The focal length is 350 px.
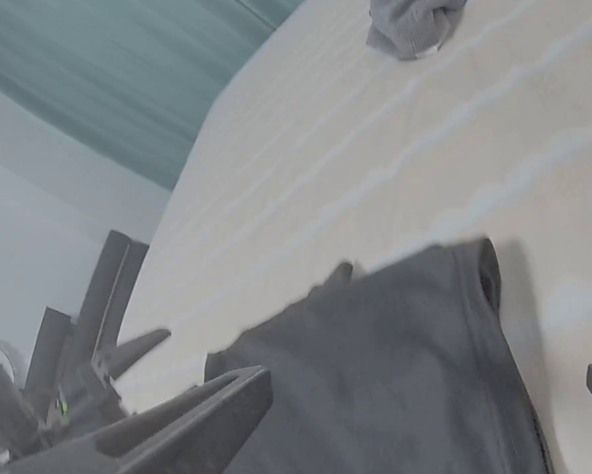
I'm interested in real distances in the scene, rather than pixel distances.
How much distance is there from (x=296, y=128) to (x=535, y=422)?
43.8 centimetres

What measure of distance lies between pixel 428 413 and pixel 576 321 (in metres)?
0.079

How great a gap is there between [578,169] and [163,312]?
0.690 m

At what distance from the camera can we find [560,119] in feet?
0.467

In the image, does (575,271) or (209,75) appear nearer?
(575,271)

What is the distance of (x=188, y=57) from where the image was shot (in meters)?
1.746

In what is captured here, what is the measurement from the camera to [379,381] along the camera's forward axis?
0.564 feet

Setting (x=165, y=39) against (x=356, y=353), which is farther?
(x=165, y=39)

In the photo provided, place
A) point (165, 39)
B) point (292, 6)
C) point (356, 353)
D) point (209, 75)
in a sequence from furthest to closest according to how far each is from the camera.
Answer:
point (209, 75), point (165, 39), point (292, 6), point (356, 353)

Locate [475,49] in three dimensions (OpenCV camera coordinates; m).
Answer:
(0.135, -0.152, 0.227)

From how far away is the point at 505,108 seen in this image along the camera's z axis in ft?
0.588

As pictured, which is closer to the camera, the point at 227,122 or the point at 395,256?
the point at 395,256

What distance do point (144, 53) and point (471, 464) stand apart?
214.2cm

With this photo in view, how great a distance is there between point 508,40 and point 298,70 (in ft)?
1.594

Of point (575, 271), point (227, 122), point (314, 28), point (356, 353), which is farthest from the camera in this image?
point (227, 122)

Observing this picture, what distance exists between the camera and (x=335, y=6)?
670 mm

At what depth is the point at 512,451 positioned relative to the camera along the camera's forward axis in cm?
10.6

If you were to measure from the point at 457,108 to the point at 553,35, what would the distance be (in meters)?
0.087

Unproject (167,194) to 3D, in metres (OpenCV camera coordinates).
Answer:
(-0.994, -0.305, 2.731)

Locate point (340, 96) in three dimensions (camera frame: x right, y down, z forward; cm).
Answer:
(4.7, -16.6, 39.6)

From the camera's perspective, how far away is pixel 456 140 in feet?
0.678

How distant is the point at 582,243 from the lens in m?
0.116

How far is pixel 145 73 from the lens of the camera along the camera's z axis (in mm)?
1865
